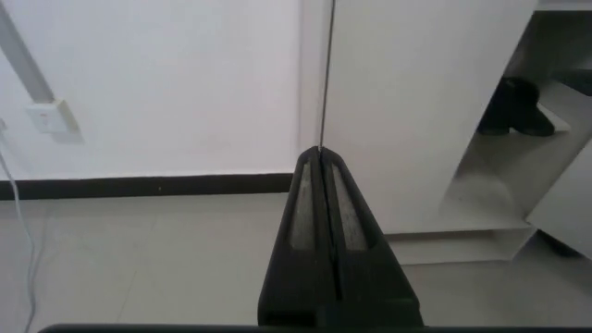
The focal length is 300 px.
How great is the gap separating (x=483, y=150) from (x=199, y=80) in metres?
0.687

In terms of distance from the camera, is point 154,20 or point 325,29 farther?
point 154,20

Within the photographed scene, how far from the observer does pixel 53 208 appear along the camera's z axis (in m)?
0.732

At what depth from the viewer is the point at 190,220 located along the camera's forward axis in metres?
0.723

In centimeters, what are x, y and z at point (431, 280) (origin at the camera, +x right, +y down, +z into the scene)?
(29.8, 24.1, 64.8)

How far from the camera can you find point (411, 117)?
1.337 ft

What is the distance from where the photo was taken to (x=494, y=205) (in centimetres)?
63.5

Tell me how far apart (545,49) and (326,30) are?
0.512m

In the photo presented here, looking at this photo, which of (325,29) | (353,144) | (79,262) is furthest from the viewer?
(79,262)

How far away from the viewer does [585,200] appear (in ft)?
1.646

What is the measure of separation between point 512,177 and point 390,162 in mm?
381

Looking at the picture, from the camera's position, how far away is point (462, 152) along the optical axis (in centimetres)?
45.9

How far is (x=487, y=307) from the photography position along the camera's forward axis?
2.007 feet

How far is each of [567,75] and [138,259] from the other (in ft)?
3.000

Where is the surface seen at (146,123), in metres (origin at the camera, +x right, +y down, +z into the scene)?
(-0.321, -0.101, 0.646)

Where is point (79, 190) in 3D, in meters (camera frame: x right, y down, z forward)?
(-0.525, 0.048, 0.721)

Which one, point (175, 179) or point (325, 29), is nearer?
point (325, 29)

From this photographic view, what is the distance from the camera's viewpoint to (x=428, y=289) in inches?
24.95

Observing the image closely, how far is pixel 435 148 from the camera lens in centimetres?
44.8

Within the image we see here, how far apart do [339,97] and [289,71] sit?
25.7 cm

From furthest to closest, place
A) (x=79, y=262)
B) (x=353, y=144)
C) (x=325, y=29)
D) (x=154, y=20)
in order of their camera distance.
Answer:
(x=79, y=262)
(x=154, y=20)
(x=353, y=144)
(x=325, y=29)

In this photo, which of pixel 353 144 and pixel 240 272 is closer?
pixel 353 144

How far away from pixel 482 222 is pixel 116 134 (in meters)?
0.802
